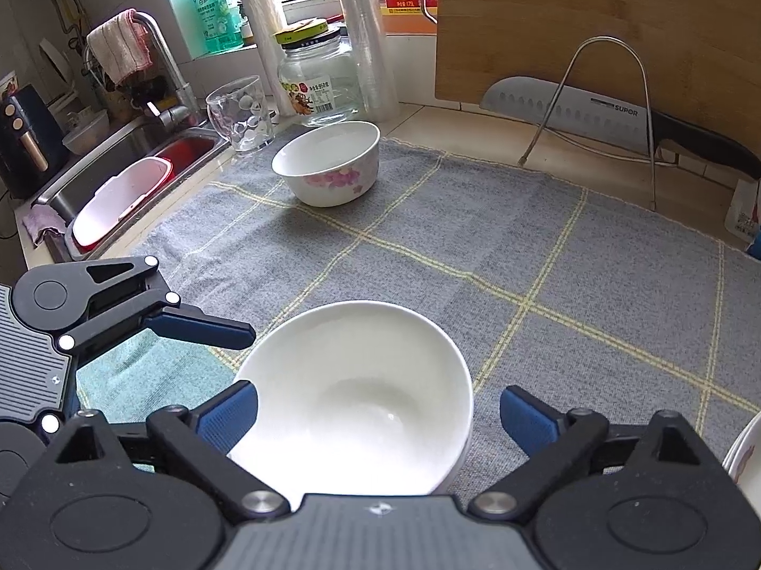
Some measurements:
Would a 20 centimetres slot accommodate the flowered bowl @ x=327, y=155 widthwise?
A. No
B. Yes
B
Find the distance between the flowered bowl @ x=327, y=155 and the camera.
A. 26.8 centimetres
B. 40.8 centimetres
B
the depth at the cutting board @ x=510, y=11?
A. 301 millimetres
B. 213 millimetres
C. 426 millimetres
A
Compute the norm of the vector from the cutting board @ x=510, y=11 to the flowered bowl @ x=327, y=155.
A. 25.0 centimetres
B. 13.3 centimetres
A
